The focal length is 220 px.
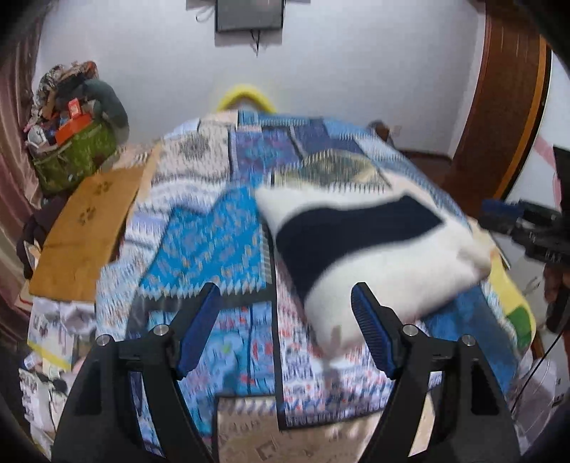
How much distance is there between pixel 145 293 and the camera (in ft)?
0.875

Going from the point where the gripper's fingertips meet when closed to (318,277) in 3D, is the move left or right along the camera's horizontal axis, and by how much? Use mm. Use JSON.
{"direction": "right", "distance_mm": 30}

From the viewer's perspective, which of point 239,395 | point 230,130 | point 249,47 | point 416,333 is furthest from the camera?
point 249,47

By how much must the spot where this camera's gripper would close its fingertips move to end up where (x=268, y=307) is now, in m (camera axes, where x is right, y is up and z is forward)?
(-0.020, -0.057, 0.117)

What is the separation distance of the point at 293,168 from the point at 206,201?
0.718 feet

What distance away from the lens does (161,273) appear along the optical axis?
29.8cm

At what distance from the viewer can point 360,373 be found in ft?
0.525

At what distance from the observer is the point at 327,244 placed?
211 mm

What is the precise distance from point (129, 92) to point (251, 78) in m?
0.854

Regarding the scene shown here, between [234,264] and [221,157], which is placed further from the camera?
[221,157]

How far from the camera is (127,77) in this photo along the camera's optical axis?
881mm

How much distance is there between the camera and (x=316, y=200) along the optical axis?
29.0 centimetres

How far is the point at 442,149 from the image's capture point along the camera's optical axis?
1.813 meters

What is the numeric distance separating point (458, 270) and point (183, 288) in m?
0.348

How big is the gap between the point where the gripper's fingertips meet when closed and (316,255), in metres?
0.084

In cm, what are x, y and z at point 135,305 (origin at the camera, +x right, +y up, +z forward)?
(-21.9, -11.0, 25.1)

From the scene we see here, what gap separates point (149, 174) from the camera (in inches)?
20.50

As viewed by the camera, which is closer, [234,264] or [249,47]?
[234,264]

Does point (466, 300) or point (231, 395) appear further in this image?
point (466, 300)

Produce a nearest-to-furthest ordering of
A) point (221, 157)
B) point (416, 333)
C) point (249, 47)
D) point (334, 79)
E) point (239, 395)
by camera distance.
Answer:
point (416, 333) < point (239, 395) < point (221, 157) < point (249, 47) < point (334, 79)

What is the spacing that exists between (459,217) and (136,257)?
2.115 ft

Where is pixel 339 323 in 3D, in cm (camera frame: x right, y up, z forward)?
(4.3, -7.4, 15.8)

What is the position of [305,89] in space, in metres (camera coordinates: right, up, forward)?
(0.139, 0.959, 1.275)

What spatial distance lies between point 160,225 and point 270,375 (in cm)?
37.2

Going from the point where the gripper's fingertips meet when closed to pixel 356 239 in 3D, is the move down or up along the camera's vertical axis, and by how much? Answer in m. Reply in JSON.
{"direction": "up", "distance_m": 0.026}

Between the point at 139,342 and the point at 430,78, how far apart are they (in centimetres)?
220.8

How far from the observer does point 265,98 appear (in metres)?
1.275
